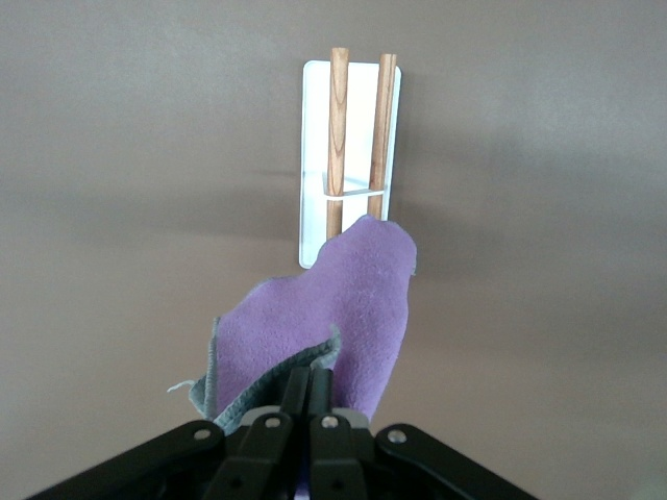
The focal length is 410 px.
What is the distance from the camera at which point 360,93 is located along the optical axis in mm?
443

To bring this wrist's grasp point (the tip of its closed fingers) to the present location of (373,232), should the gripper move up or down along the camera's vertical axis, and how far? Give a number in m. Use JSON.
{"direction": "up", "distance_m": 0.075}

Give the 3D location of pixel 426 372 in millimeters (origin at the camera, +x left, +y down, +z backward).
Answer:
(-130, 171, -583)

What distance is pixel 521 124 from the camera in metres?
0.47

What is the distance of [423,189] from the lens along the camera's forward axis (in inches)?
19.27

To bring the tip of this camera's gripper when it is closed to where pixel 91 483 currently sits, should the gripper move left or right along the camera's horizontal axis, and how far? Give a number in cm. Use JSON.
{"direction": "left", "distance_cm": 4.6}

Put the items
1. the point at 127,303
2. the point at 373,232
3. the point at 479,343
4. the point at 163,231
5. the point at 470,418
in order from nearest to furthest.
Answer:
the point at 373,232
the point at 163,231
the point at 127,303
the point at 479,343
the point at 470,418

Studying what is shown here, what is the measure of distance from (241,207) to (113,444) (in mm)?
436

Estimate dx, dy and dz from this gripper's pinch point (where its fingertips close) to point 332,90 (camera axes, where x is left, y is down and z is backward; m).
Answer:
(-0.007, -0.195, -0.161)

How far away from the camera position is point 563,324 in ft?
1.84

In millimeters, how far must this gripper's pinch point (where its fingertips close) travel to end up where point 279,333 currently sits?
33

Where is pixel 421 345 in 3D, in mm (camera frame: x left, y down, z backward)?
(-119, 128, -567)

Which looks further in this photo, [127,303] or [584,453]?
[584,453]

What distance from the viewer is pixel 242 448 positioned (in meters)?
0.11

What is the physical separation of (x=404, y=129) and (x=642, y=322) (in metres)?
0.44

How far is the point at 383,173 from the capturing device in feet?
1.24

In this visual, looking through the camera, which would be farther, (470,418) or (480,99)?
(470,418)

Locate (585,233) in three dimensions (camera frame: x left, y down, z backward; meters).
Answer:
(-0.318, -0.026, -0.514)

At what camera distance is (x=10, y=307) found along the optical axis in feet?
1.74

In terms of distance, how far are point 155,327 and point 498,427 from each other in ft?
1.74

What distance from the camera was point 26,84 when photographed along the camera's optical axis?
43.8 centimetres

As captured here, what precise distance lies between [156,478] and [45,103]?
1.639 feet

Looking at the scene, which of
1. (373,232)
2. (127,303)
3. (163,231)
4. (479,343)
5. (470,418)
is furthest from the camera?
(470,418)

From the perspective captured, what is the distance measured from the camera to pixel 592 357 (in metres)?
0.58

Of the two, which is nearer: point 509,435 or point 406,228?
point 406,228

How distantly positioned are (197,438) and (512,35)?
1.602ft

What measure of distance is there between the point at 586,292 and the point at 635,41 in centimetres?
30.3
